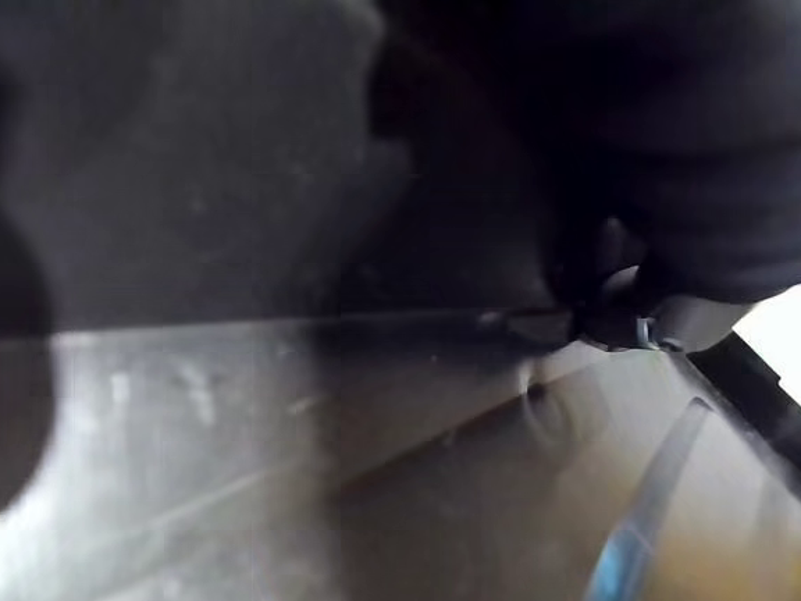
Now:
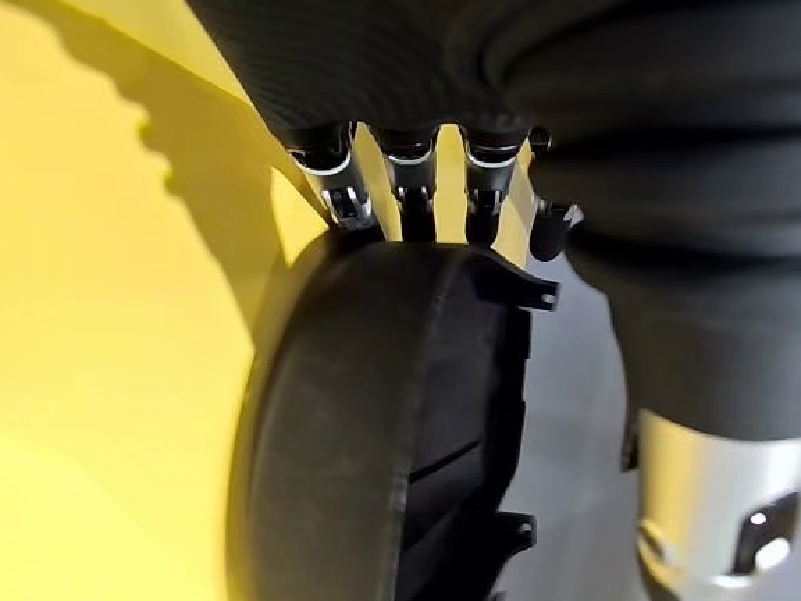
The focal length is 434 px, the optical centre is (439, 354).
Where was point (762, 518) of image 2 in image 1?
moved
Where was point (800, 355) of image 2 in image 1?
moved
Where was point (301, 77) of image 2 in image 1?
moved
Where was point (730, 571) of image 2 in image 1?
moved
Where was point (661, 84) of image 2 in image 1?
on the gripper
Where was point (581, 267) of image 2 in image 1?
on the gripper
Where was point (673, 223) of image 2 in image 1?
on the gripper
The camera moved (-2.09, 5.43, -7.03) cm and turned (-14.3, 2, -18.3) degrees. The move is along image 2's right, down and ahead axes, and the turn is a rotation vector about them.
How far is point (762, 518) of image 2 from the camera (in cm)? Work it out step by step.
In image 1: it moved, so can't triangulate
Estimated depth ~ 6.4 cm
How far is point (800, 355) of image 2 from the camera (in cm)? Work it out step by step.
In image 1: it moved, so can't triangulate
Estimated depth ~ 5.2 cm
